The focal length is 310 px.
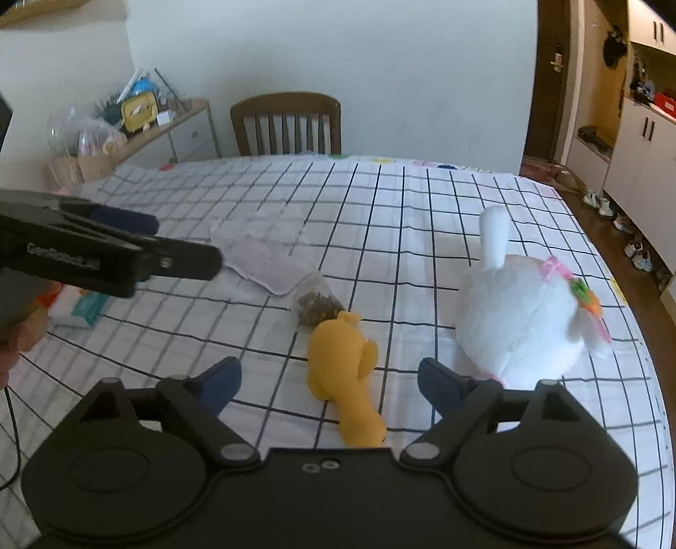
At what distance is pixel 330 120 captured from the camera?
0.937m

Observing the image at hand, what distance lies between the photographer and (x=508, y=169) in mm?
1088

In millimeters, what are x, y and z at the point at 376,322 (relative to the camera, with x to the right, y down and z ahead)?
(38, 29, 264)

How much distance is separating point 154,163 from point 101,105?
38.5cm

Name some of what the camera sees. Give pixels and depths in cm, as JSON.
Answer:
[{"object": "white bunny", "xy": [519, 320], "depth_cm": 16.9}, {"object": "yellow toy", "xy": [342, 372], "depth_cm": 20.3}, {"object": "small bag", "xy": [314, 305], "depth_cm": 26.4}, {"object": "table", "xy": [422, 202], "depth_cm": 39.8}]

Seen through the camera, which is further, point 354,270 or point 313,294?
point 354,270

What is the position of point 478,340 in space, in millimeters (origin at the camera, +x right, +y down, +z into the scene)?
(99, 36, 195)

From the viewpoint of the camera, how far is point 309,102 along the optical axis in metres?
0.934

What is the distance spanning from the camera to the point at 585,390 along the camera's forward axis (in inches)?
7.38

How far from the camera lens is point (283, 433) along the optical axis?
0.198m

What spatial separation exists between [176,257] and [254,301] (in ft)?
0.514

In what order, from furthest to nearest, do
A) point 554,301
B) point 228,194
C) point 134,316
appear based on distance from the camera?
1. point 228,194
2. point 134,316
3. point 554,301

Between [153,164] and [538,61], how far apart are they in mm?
2831

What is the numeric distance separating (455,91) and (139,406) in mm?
1238

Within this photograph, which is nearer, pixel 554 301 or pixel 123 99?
pixel 554 301

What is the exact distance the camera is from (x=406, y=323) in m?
0.260

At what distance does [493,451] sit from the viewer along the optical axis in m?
0.052

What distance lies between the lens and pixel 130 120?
827mm
